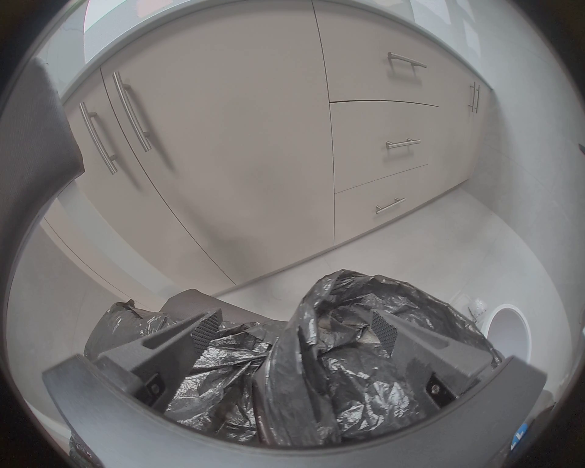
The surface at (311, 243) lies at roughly 20 in from the camera.
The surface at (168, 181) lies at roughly 10 in from the camera.
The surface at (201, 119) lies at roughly 8 in from the camera.
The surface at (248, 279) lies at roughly 21 in from the camera.
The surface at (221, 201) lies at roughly 13 in from the camera.
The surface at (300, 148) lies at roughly 12 in from the camera.
